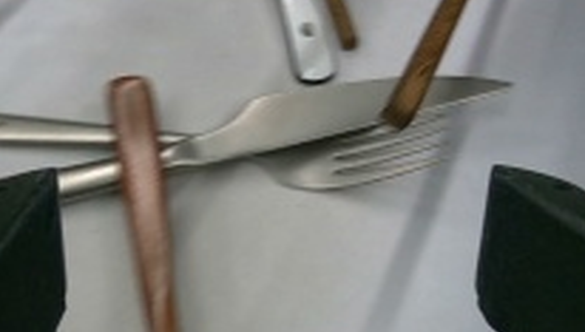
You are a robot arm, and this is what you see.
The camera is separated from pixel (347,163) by 22.6 cm.
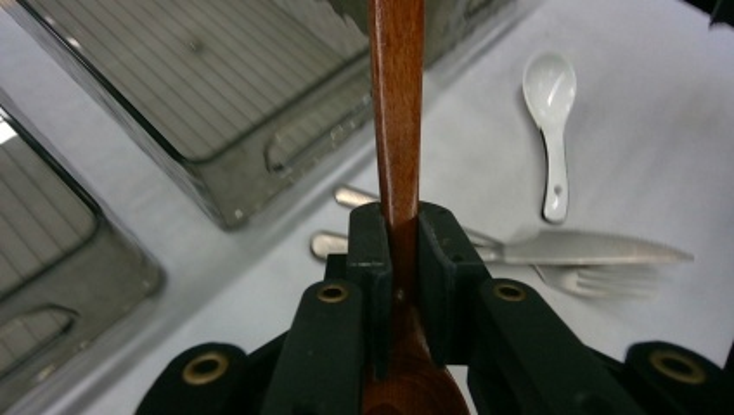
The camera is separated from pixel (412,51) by 8.5 cm.
